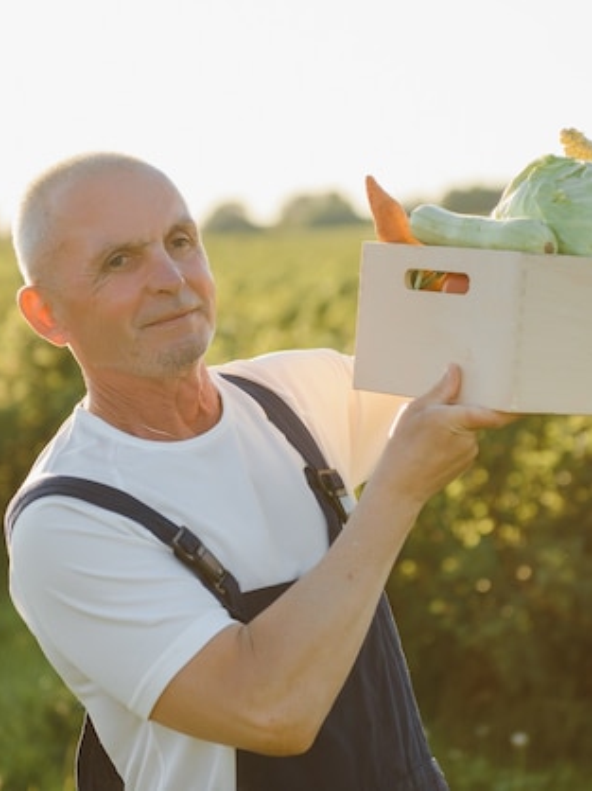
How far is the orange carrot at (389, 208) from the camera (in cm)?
294.5
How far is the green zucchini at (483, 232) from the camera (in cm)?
264.3
